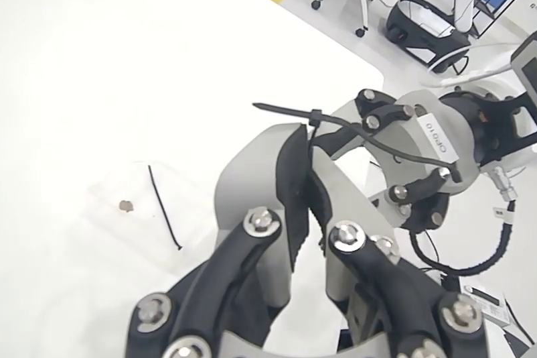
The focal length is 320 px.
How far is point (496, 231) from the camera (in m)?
1.836
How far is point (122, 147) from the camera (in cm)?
33.9
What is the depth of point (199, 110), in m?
0.423
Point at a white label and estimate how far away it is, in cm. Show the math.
Pixel: (436, 135)
Edges: (424, 114), (451, 163)
Size in the image = sqrt((451 - 424)^2 + (163 - 114)^2) = 56 px
Real size ≈ 3.5 cm
Distance = focal length * real size / size in the image = 320 * 3.5 / 56 = 20.0 cm
